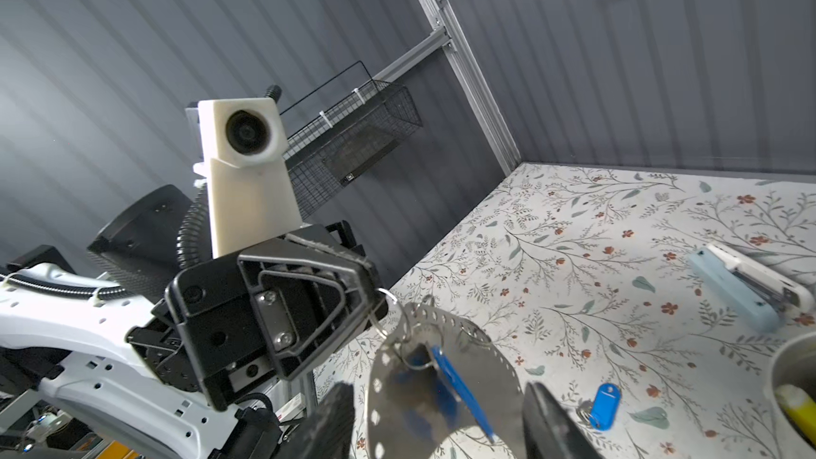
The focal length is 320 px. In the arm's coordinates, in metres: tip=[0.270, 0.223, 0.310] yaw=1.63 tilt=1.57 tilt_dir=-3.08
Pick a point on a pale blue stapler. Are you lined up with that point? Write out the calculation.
Pale blue stapler: pixel (748, 293)
Going straight down, the gripper lands: below the image
Offset right in the image ≈ 0.217 m
Offset up in the image ≈ 0.190 m
Image right, in the arm's axes = (cos(yaw), sin(yaw)) = (cos(1.63), sin(1.63)) = (-0.059, 0.998)
Image up, in the arm's axes = (-sin(yaw), cos(yaw)) = (-0.998, -0.059)
Move = offset right · image right + offset up · image up = 0.217 · (-0.059, 0.998) + 0.190 · (-0.998, -0.059) = (-0.202, 0.205) m
New position = tip + move = (0.270, 0.223) + (-0.202, 0.205) = (0.068, 0.428) m
Length of the move = √((-0.202)² + 0.205²) = 0.288 m
Lined up (within 0.02 m)? 0.288 ≥ 0.02, so no
